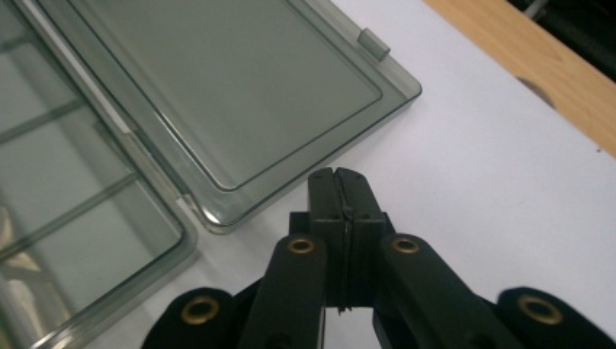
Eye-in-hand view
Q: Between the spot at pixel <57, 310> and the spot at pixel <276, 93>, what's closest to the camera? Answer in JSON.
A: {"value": "spot at pixel <57, 310>"}
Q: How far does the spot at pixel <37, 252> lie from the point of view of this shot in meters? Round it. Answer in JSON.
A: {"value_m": 0.12}
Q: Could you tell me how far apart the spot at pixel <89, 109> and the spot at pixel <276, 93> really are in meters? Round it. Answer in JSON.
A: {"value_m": 0.09}
